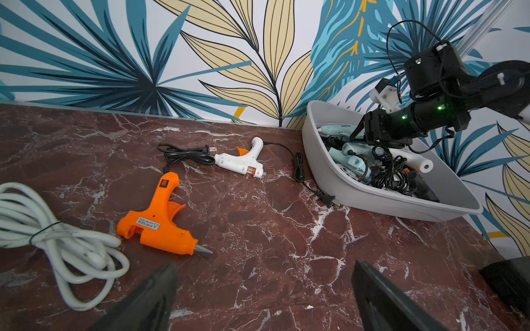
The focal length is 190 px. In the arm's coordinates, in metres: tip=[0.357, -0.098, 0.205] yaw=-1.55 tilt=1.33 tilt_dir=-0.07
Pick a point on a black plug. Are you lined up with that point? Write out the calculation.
Black plug: pixel (330, 199)
Going straight down, the gripper lands: below the picture
Gap right in the picture ≈ 0.212 m
Gap up in the picture ≈ 0.220 m
Picture right, in the arm's axes = (cos(yaw), sin(yaw)) = (cos(-1.55), sin(-1.55)) = (0.021, -1.000)
Picture up, in the arm's axes = (-sin(yaw), cos(yaw)) = (1.000, 0.021)
Move = gap right * picture right + gap up * picture up = 0.212 * (0.021, -1.000) + 0.220 * (1.000, 0.021) = (0.224, -0.207) m
Goal = tip + move = (0.357, -0.098) + (0.224, -0.207) = (0.581, -0.305) m
Length of the move = sqrt(0.224^2 + (-0.207)^2) = 0.305 m
Lined up (within 0.02 m)? 0.305 >= 0.02, so no
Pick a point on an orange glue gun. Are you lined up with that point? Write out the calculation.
Orange glue gun: pixel (161, 223)
Going straight down, the gripper lands: below the picture
Gap right in the picture ≈ -0.092 m
Gap up in the picture ≈ 0.106 m
Picture right, in the arm's axes = (cos(yaw), sin(yaw)) = (cos(-1.55), sin(-1.55)) = (0.021, -1.000)
Picture up, in the arm's axes = (-sin(yaw), cos(yaw)) = (1.000, 0.021)
Move = gap right * picture right + gap up * picture up = -0.092 * (0.021, -1.000) + 0.106 * (1.000, 0.021) = (0.104, 0.094) m
Goal = tip + move = (0.357, -0.098) + (0.104, 0.094) = (0.461, -0.004) m
Length of the move = sqrt(0.104^2 + 0.094^2) = 0.140 m
Lined up (within 0.02 m)? 0.140 >= 0.02, so no
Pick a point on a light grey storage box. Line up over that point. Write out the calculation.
Light grey storage box: pixel (373, 197)
Going straight down, the gripper lands: below the picture
Gap right in the picture ≈ 0.279 m
Gap up in the picture ≈ 0.204 m
Picture right, in the arm's axes = (cos(yaw), sin(yaw)) = (cos(-1.55), sin(-1.55)) = (0.021, -1.000)
Picture up, in the arm's axes = (-sin(yaw), cos(yaw)) = (1.000, 0.021)
Move = gap right * picture right + gap up * picture up = 0.279 * (0.021, -1.000) + 0.204 * (1.000, 0.021) = (0.210, -0.275) m
Goal = tip + move = (0.357, -0.098) + (0.210, -0.275) = (0.567, -0.373) m
Length of the move = sqrt(0.210^2 + (-0.275)^2) = 0.346 m
Already lined up (within 0.02 m)? 0.346 >= 0.02, so no
